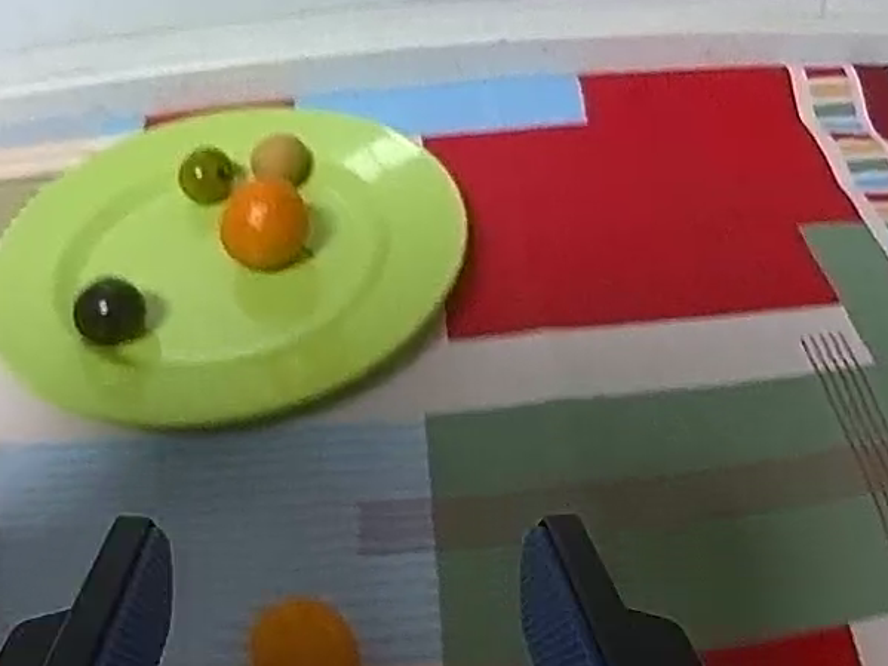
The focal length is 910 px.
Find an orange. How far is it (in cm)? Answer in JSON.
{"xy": [261, 226], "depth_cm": 38.8}
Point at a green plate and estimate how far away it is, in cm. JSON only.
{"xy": [237, 346], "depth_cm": 37.2}
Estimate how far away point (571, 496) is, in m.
0.303
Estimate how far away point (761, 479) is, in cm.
29.7
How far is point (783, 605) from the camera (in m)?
0.258
